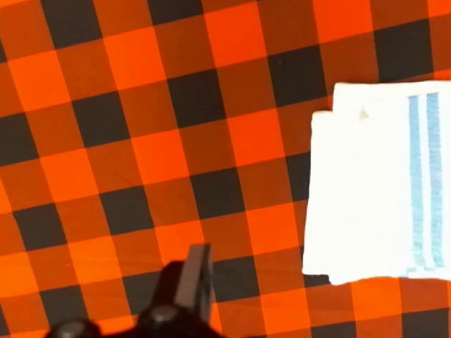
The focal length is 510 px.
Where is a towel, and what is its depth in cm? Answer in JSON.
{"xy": [430, 147], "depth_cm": 38.5}
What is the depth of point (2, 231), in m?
0.460
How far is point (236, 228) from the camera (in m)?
0.439
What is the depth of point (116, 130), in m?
0.421
